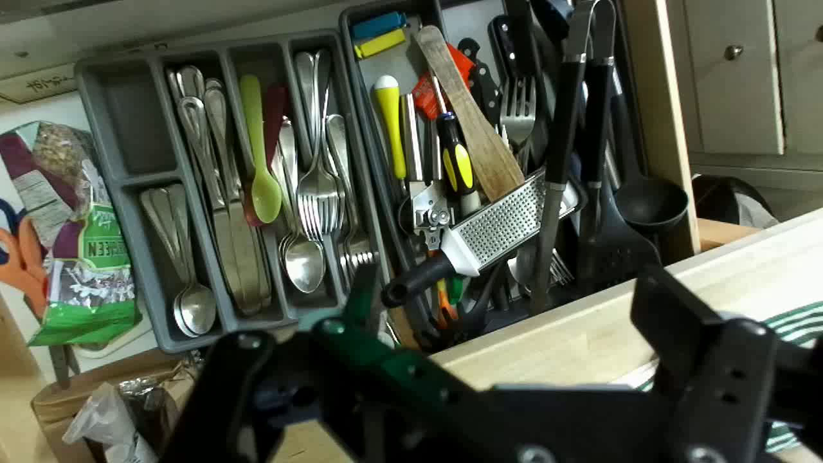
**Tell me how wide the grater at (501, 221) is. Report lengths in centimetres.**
Just about 6.0 centimetres.

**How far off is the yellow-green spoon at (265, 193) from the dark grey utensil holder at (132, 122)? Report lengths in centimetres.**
I'd say 15.2 centimetres.

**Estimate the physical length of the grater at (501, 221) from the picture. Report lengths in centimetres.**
That's around 13.3 centimetres.

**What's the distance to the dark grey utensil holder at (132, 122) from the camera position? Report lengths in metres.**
That's 0.493 metres.

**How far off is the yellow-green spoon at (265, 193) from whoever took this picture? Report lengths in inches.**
The depth is 20.3 inches.

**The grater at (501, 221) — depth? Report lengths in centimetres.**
Maybe 55.8 centimetres.

